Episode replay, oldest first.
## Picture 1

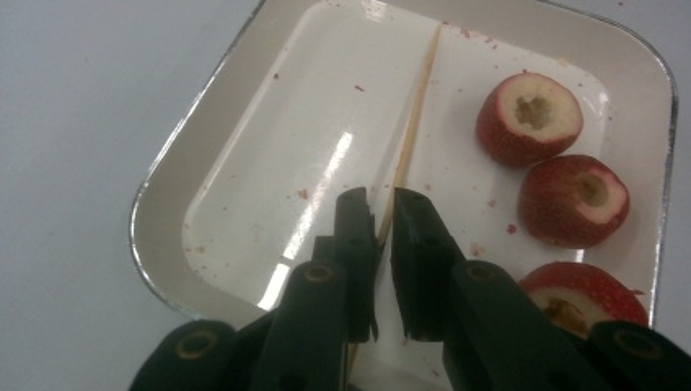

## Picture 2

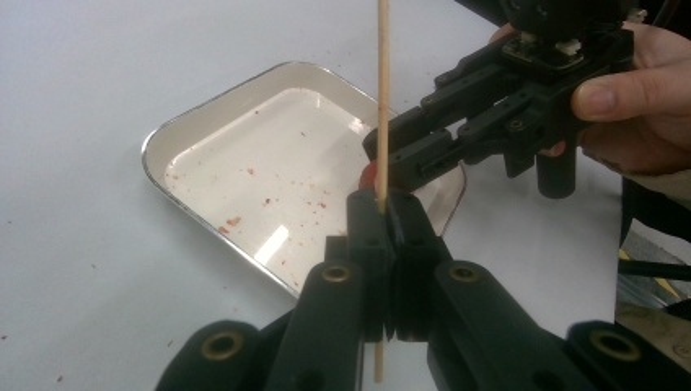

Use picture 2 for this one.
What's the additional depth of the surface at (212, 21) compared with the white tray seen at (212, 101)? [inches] 3.1 inches
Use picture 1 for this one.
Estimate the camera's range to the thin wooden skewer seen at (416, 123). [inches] 5.3 inches
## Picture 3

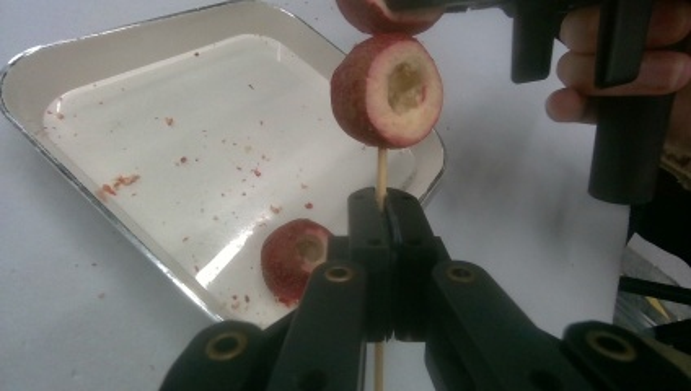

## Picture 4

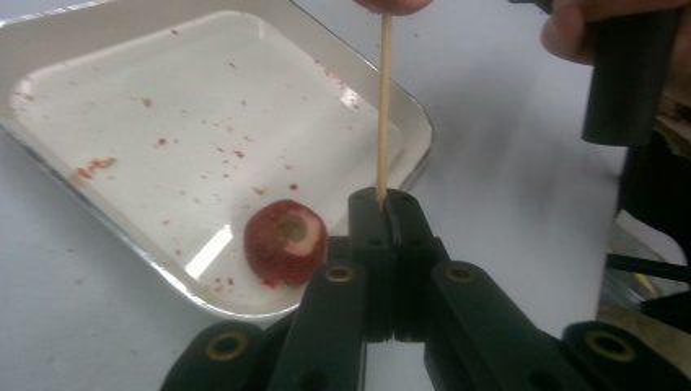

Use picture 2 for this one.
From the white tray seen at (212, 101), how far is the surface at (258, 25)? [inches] 5.3 inches
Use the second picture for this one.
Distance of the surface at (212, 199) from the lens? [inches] 7.2 inches
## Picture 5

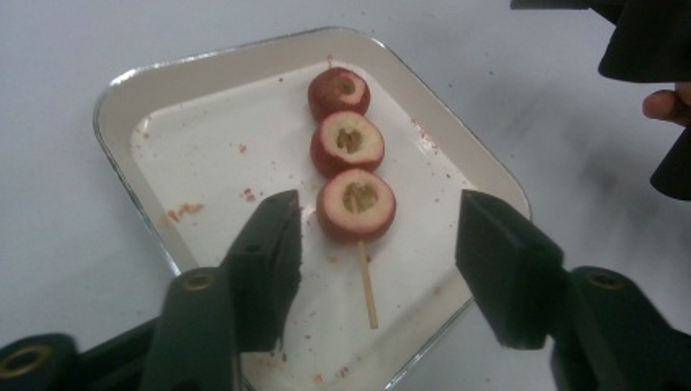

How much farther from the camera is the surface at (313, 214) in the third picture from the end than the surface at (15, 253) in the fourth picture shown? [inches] 1.9 inches
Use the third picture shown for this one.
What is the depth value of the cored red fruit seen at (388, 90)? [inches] 3.2 inches
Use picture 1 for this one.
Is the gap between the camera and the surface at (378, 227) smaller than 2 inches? nope
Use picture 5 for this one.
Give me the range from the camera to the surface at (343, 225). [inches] 5.2 inches
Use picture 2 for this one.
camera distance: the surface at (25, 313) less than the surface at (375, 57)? yep
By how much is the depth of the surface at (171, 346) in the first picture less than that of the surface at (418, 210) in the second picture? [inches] 1.6 inches
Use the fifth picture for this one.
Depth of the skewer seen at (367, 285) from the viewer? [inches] 5.3 inches
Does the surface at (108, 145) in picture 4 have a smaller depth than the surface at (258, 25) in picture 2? yep
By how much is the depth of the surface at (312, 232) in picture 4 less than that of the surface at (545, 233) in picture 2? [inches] 5.1 inches
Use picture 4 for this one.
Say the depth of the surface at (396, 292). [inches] 3.1 inches
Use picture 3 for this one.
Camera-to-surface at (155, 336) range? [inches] 4.5 inches
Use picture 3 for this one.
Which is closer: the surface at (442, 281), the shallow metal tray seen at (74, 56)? the surface at (442, 281)
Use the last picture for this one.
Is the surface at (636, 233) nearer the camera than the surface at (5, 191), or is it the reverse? the surface at (5, 191)
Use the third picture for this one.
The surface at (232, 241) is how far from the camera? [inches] 5.4 inches
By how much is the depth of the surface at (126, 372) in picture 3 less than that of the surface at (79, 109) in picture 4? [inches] 1.3 inches
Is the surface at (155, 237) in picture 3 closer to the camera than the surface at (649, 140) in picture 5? yep
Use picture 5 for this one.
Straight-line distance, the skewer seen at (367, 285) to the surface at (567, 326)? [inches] 3.0 inches
